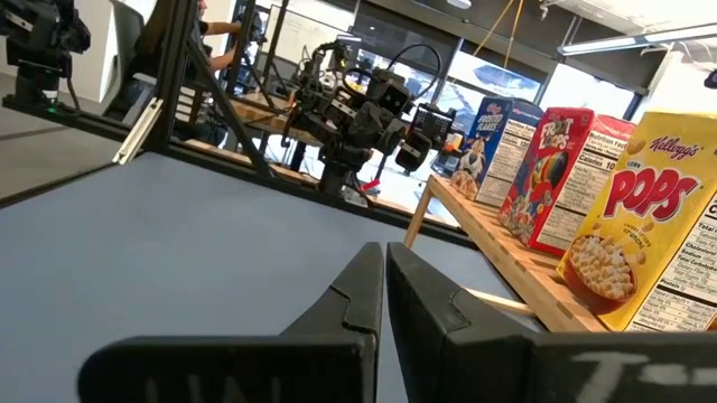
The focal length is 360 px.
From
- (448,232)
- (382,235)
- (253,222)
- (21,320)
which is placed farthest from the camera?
(448,232)

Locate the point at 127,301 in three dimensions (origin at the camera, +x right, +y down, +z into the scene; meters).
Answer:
(-0.205, 0.093, 0.324)

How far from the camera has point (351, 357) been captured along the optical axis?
35 millimetres

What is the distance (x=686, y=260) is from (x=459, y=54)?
4.113 meters

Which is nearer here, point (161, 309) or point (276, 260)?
point (161, 309)

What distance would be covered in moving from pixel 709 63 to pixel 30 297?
5261mm

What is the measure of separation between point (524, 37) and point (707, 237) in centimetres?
441.8

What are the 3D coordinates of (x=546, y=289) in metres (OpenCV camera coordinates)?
(0.122, 0.058, 0.230)

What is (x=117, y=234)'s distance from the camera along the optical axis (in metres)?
0.402

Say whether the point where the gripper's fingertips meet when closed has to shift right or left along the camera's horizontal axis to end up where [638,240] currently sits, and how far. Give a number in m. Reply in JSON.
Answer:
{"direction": "right", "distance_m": 0.147}

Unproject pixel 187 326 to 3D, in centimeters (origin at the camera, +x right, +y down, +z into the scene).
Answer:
(-14.9, 11.4, 32.2)

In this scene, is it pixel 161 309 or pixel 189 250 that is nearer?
pixel 161 309

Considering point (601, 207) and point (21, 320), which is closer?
point (601, 207)

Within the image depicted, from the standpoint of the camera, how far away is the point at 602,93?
4049 mm

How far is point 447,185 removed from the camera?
1.549 feet

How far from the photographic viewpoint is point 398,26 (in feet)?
12.156

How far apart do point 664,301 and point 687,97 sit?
4.913 m

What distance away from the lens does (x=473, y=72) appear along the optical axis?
3.910 m

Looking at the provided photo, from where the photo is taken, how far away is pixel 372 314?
65 millimetres

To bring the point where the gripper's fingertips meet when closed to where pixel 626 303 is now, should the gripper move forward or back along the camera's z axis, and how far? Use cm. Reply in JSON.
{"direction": "forward", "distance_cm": 8.4}

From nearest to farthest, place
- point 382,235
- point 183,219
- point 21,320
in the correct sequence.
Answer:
point 21,320 < point 183,219 < point 382,235

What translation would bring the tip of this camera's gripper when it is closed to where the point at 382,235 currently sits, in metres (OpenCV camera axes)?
(0.041, 0.051, 0.578)

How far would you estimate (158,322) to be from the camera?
0.314 meters

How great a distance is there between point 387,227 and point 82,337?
0.537m

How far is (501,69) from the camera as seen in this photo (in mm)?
3925

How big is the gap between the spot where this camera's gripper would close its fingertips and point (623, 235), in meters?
0.179

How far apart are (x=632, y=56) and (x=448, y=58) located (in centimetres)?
202.0
